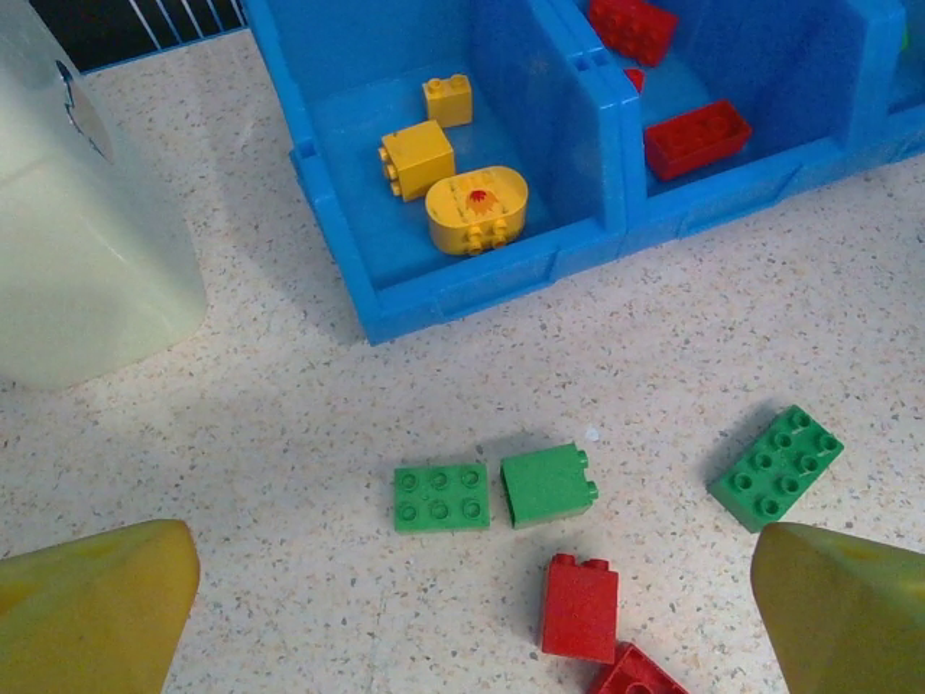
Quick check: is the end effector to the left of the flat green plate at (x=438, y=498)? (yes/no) No.
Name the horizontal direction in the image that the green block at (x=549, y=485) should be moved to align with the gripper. Left.
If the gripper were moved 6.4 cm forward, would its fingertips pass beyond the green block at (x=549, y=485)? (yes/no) No.
